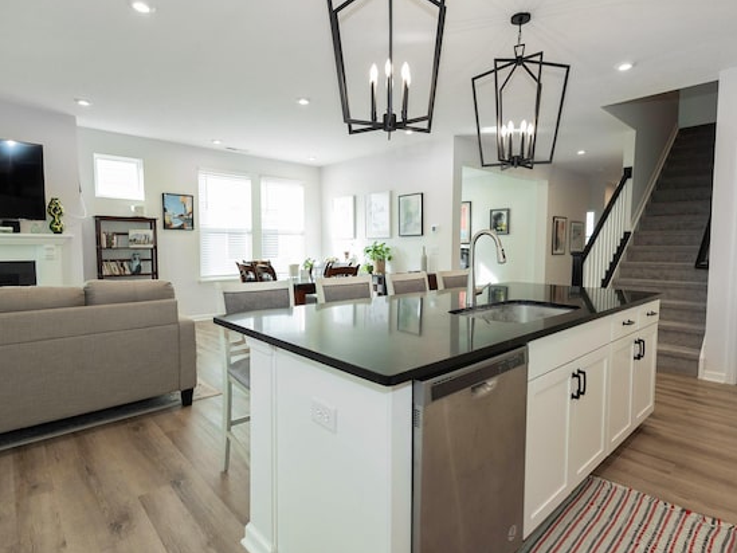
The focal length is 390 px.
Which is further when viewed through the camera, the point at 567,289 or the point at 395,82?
the point at 395,82

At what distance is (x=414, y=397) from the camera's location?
1066 millimetres

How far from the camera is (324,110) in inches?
181

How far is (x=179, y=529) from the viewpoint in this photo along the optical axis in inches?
67.6

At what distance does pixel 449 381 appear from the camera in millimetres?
1104

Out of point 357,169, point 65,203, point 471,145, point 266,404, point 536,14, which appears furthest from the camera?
point 357,169

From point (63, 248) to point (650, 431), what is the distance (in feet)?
20.2

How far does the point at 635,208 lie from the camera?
5586 millimetres

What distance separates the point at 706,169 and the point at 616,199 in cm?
174

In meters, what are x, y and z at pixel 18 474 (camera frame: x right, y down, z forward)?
(-1.89, 1.07, 2.11)

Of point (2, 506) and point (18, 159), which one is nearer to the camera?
point (2, 506)

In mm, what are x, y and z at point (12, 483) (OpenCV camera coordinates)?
(-1849, 1077, 2026)

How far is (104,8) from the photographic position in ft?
8.43

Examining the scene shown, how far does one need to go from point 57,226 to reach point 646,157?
26.4ft

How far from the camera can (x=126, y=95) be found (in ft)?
13.5

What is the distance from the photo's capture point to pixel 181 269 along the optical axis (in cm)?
629

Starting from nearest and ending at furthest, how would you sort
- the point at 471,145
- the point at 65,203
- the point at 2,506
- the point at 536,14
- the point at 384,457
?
the point at 384,457 < the point at 2,506 < the point at 536,14 < the point at 65,203 < the point at 471,145

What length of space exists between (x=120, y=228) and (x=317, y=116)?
3417 millimetres

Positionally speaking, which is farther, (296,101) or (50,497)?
(296,101)

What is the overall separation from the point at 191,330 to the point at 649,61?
4377 millimetres

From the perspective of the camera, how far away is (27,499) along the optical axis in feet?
6.23

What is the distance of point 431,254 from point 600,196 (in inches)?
222

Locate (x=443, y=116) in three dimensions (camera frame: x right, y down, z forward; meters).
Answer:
(0.91, -1.95, 4.76)
